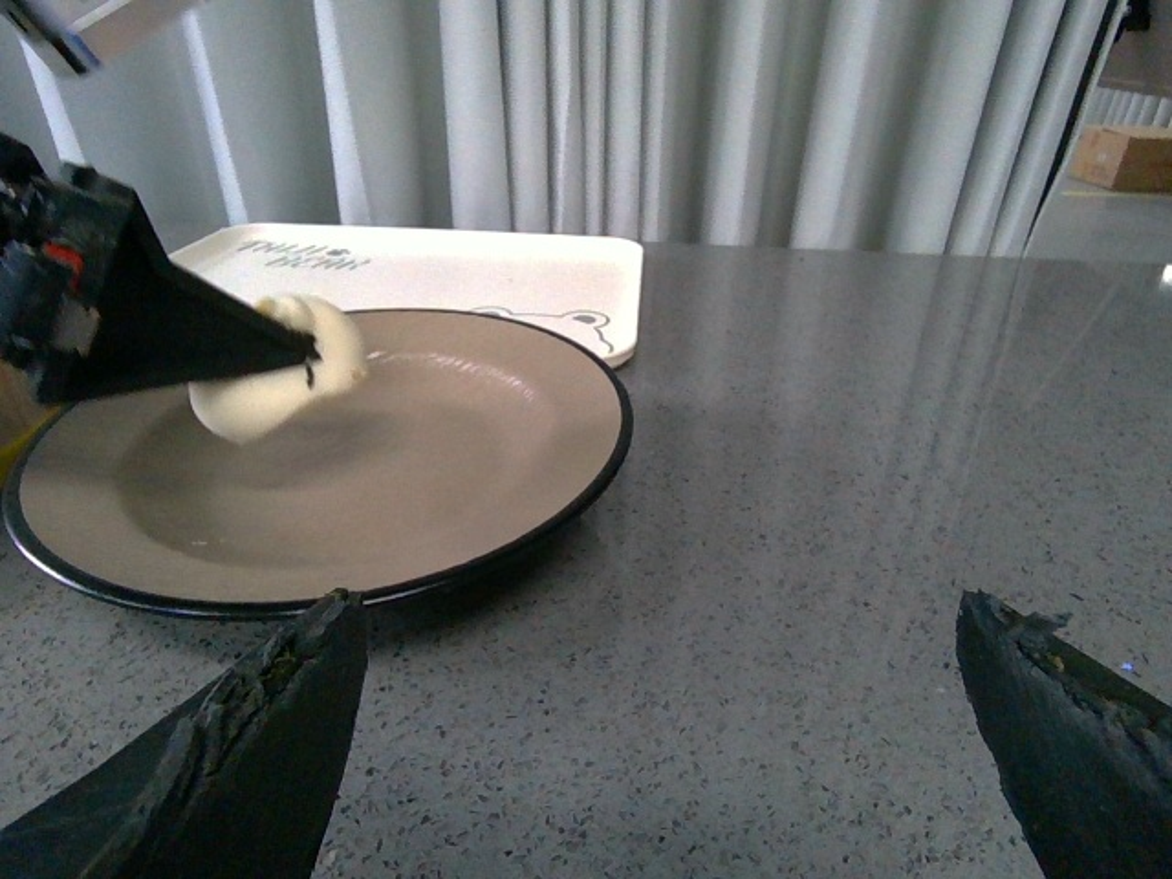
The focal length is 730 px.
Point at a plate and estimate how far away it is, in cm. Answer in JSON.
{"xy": [458, 477], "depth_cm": 30.6}
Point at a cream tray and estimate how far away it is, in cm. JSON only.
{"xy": [440, 264], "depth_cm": 63.1}
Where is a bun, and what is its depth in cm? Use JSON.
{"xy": [257, 394], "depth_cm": 26.8}
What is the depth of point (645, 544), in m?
0.299
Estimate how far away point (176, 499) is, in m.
0.277
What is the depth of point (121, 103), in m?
0.695
